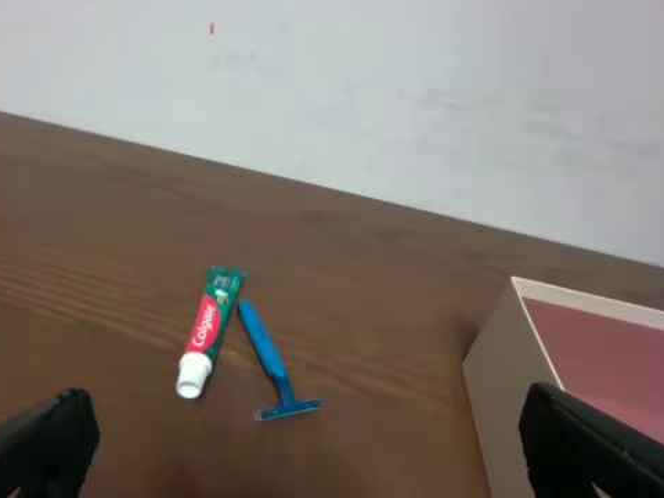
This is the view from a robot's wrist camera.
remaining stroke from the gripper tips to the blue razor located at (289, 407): 5.8 in
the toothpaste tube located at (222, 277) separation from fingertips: 11.8 in
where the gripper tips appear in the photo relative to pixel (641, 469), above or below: above
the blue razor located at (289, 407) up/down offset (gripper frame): 5.8 in down
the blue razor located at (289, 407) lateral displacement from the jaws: 0.2 in to the left
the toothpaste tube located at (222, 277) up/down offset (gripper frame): 4.7 in down
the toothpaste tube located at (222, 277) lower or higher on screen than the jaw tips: higher
